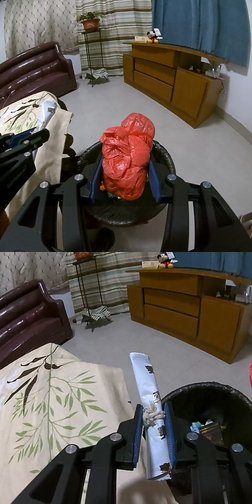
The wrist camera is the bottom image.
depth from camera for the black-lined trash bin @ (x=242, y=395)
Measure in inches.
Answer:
approximately 9.7 in
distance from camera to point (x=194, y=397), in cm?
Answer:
approximately 32.3 cm
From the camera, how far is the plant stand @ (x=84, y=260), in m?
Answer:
approximately 1.333 m
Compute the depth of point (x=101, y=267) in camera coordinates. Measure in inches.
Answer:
approximately 63.3 in
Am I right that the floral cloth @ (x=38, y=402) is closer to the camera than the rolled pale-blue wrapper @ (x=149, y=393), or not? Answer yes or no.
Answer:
no
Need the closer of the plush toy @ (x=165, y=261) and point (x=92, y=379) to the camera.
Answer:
point (x=92, y=379)
